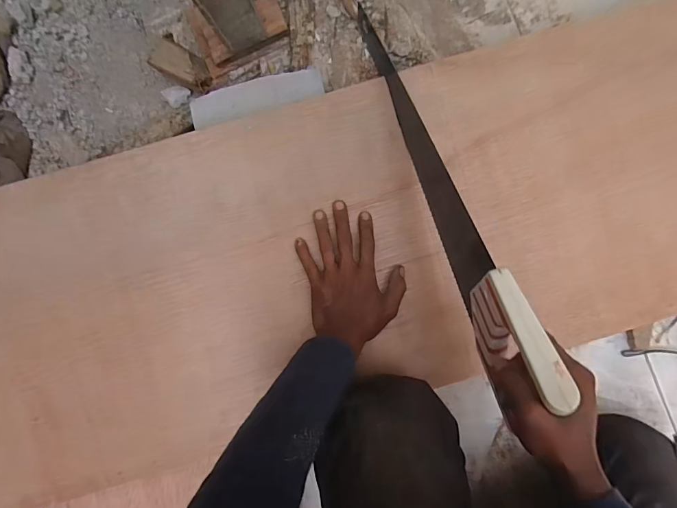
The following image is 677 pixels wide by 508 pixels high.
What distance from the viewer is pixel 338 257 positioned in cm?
48.8

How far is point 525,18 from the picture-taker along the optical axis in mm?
635

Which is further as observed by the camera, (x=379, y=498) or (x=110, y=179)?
(x=110, y=179)

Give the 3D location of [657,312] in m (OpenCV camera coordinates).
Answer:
(0.410, 0.076, 0.519)

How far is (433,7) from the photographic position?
2.119 feet

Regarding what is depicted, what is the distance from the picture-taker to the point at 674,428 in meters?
0.60

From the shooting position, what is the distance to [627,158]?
20.48 inches

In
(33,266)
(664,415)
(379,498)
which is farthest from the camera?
(664,415)

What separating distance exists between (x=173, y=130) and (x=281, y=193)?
28.1 cm

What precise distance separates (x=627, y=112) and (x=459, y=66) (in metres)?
0.23

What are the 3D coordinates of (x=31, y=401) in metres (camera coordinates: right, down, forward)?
(-0.386, 0.186, 0.483)

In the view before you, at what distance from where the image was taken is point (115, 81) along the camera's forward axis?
68.1 centimetres

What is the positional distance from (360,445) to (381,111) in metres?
0.40

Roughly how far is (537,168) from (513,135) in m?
0.05

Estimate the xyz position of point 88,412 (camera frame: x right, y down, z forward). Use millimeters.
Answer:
(-317, 200, 487)

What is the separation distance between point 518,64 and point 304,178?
315 mm

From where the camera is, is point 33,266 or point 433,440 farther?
point 33,266

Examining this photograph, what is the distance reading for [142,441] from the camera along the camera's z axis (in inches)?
19.21

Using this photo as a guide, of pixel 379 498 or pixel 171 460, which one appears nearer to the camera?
pixel 379 498

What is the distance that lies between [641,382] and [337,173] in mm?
556

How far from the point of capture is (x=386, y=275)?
50.7cm

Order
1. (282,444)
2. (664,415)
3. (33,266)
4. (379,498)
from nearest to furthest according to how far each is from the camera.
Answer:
(282,444)
(379,498)
(33,266)
(664,415)

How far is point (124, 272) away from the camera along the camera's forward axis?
0.49m
